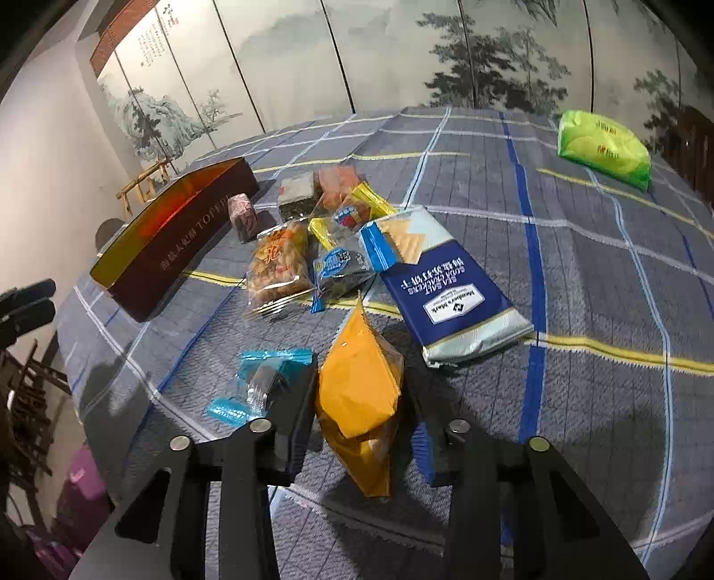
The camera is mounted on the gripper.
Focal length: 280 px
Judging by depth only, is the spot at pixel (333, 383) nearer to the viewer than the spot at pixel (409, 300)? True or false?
true
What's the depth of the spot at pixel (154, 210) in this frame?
330 mm
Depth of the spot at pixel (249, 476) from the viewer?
54 mm
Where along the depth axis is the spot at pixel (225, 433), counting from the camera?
129 mm
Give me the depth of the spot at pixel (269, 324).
173 mm
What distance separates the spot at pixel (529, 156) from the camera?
250 mm
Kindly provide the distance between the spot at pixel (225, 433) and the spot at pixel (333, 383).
85 mm
